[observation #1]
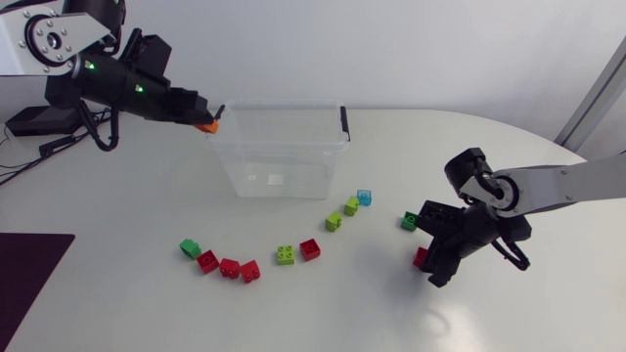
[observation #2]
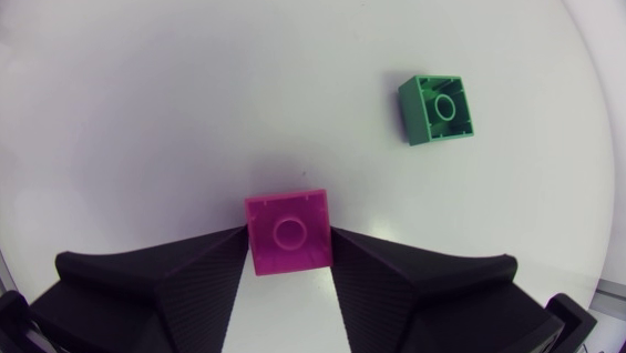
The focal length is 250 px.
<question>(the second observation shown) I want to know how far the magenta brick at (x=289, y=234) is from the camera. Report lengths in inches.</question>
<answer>approx. 4.5 inches</answer>
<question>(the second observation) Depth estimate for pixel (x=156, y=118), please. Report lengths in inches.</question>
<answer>approx. 4.2 inches</answer>
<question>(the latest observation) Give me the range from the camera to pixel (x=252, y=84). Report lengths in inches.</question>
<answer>approx. 4.5 inches</answer>
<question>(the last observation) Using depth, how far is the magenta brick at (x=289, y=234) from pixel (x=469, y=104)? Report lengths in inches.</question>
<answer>approx. 5.3 inches</answer>
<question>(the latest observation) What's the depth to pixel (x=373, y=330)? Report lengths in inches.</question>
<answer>approx. 2.9 inches</answer>
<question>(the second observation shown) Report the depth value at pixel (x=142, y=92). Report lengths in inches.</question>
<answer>approx. 4.2 inches</answer>
